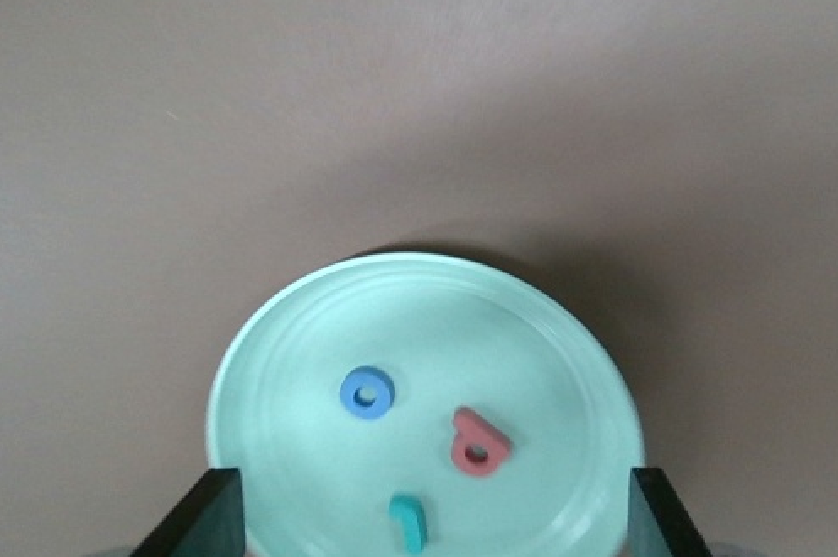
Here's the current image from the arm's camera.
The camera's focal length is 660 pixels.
1. Required end-effector translation to the green plate @ (x=526, y=338)?
right: 0.031 metres, up: 0.005 metres, forward: 0.130 metres
